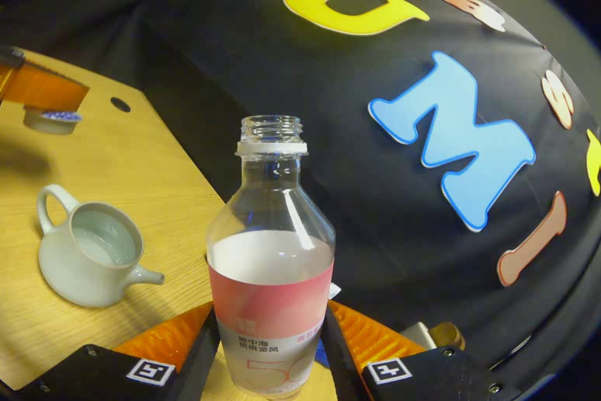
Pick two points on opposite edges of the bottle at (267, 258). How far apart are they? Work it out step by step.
Physical size ~ 5.0 cm
Edge pixels: (207, 258), (333, 258)
Size in pixels = 333 - 207 = 126 px
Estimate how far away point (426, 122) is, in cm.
39.7
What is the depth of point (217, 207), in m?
0.448
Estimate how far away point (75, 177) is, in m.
0.201
